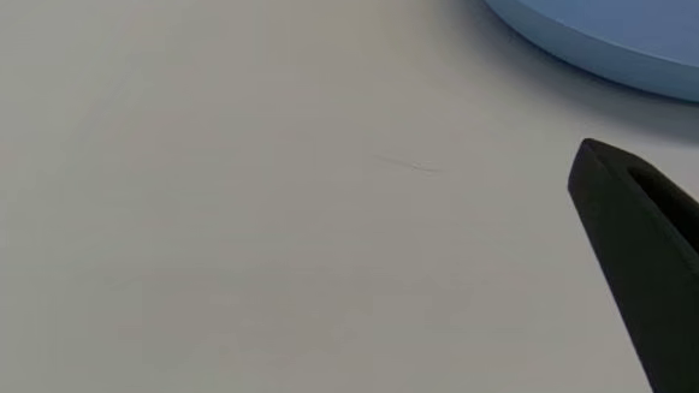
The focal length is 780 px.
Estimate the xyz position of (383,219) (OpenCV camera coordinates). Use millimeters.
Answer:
(10, 8, 267)

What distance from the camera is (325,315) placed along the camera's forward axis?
23.1 cm

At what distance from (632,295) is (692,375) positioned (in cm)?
1.6

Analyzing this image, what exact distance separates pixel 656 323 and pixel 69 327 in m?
0.162

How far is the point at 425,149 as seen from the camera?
11.79 inches

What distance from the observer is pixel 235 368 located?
0.695 ft

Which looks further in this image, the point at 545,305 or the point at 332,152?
the point at 332,152

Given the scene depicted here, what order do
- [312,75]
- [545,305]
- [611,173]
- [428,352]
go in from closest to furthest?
[611,173]
[428,352]
[545,305]
[312,75]

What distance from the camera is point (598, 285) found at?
25.5 cm

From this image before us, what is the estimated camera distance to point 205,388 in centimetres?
20.5

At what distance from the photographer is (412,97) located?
325 mm

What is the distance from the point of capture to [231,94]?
31.2cm

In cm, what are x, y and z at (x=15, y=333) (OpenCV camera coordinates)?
(-9.5, 3.9, 20.9)

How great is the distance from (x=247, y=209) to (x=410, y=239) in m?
0.055

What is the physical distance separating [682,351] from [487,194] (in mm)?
185

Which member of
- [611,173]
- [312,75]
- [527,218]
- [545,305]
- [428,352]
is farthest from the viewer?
[312,75]

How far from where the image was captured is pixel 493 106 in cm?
32.7

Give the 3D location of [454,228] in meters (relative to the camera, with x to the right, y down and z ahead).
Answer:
(0.033, 0.011, 0.267)

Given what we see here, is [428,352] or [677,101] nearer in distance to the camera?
[428,352]

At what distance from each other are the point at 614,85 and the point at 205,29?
0.179m

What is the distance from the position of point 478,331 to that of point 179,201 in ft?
0.345

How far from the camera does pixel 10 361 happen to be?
0.202 meters
